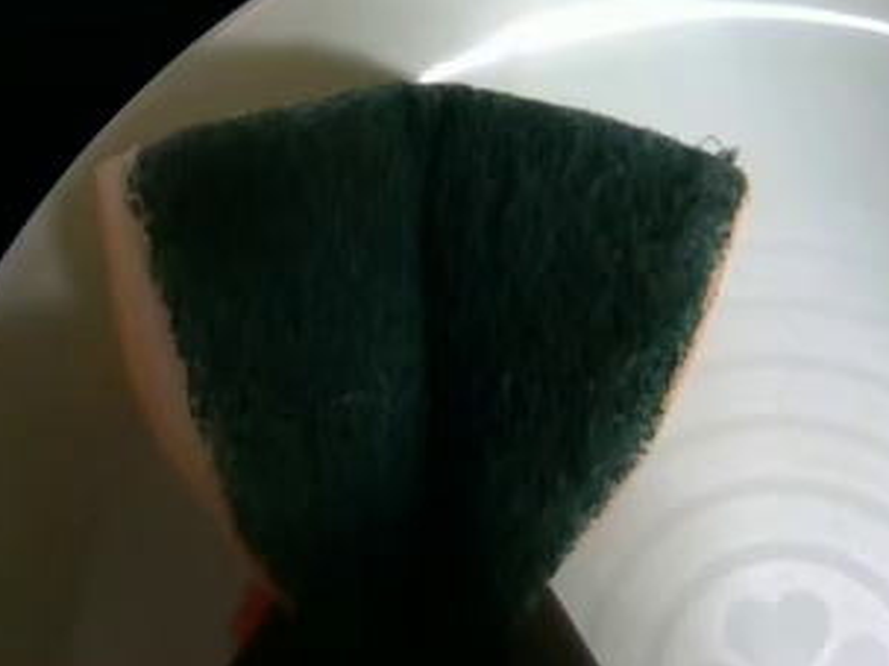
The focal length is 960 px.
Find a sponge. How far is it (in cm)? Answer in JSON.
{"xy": [418, 256], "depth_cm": 7.7}
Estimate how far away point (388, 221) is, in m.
0.078
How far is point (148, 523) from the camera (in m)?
0.103
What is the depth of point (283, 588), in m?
0.072
